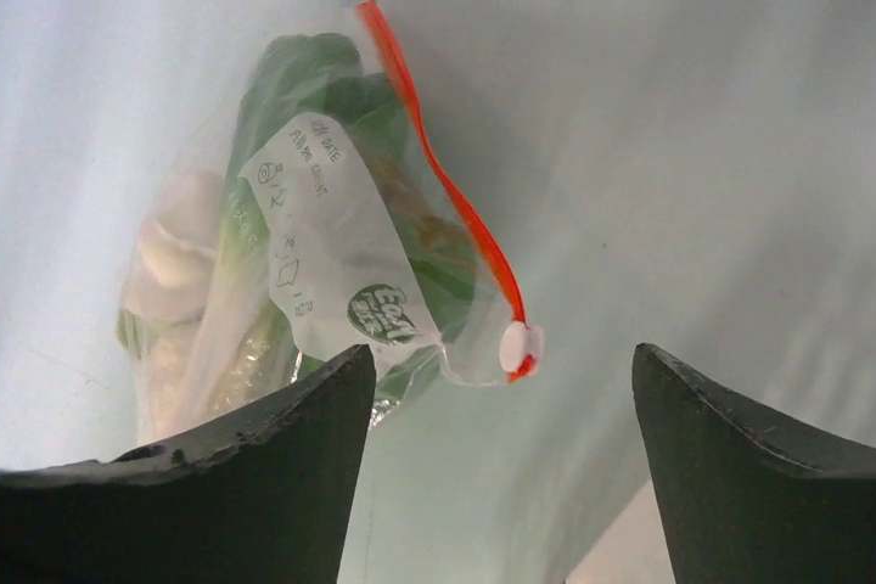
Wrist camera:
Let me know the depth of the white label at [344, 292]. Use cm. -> I'd say 17.4 centimeters.
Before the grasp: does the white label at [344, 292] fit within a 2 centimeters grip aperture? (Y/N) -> N
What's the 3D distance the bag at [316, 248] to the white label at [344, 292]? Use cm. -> That's roughly 2.3 centimeters.
